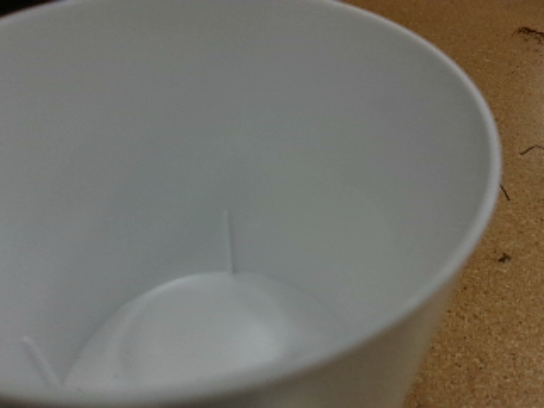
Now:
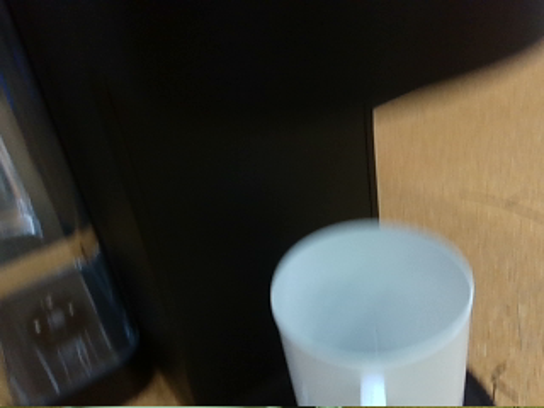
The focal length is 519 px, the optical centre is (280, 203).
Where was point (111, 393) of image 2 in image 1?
out of view
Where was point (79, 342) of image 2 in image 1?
out of view
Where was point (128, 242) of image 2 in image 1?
out of view
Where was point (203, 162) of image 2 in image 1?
out of view
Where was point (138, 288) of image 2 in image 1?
out of view
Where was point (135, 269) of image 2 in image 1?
out of view
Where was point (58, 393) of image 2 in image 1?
out of view
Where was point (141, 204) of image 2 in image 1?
out of view
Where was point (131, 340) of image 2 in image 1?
out of view
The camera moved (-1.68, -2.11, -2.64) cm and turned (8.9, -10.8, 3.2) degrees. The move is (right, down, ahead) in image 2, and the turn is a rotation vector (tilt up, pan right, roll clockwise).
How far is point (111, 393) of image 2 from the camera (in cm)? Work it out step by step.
Match in image 1: out of view, so can't triangulate
Depth ≈ 29.6 cm
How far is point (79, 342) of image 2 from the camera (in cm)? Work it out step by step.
Match in image 1: out of view, so can't triangulate
Depth ≈ 28.2 cm
